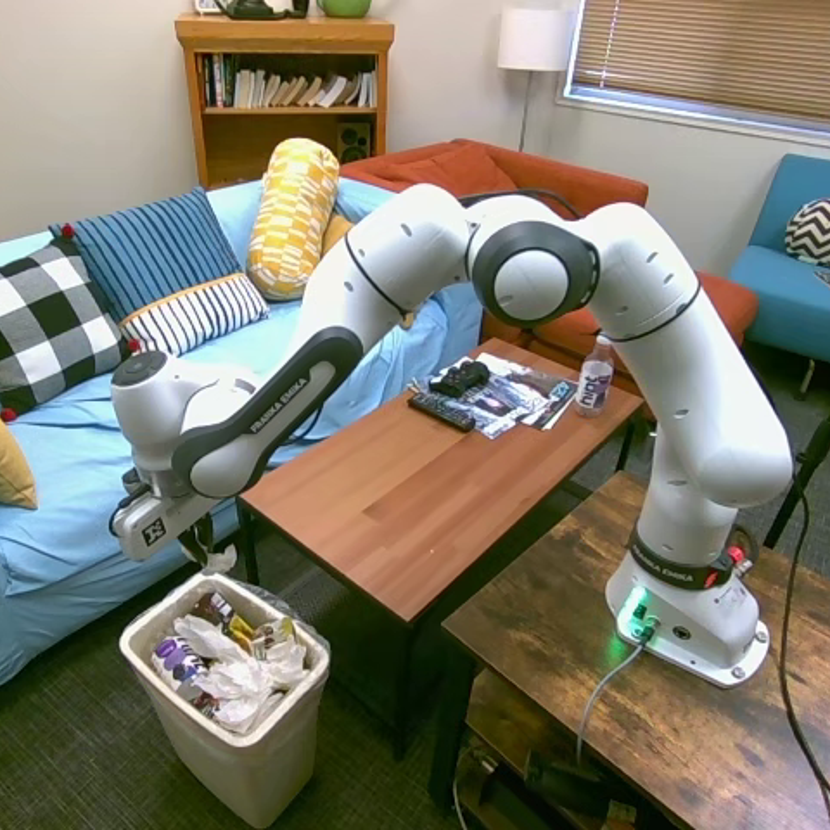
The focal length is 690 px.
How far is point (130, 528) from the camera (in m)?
0.858
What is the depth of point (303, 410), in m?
0.742
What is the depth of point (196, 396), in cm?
81.7
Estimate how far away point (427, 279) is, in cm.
71.9
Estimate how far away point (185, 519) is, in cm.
93.0
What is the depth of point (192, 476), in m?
0.753
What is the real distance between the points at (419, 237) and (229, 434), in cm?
28.8
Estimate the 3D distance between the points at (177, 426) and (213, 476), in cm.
11.1
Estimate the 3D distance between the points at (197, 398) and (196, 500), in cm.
18.6
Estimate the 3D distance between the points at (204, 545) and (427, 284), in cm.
51.6
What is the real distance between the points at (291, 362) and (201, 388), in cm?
15.4
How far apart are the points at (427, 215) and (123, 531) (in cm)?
53.7
